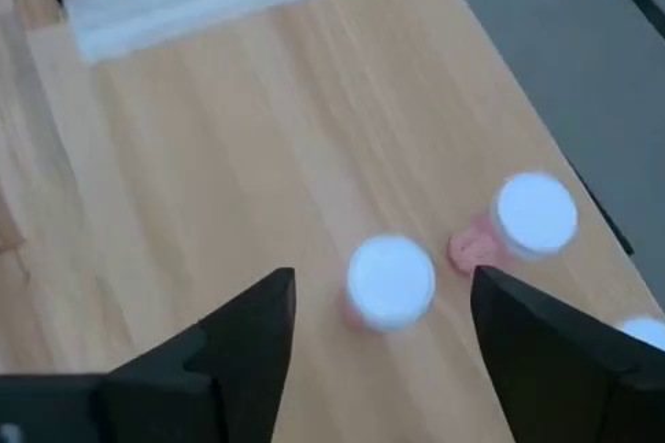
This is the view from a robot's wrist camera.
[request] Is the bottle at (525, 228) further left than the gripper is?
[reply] no
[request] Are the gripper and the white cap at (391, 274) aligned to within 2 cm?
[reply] yes
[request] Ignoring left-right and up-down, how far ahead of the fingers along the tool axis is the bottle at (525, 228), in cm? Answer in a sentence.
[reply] The forward offset of the bottle at (525, 228) from the gripper's fingertips along the gripper's pointing direction is 3.4 cm.
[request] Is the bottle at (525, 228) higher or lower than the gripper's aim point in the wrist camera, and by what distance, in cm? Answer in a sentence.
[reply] Looking through the wrist camera, the vertical separation between the gripper's forward line and the bottle at (525, 228) is 0.1 cm up.
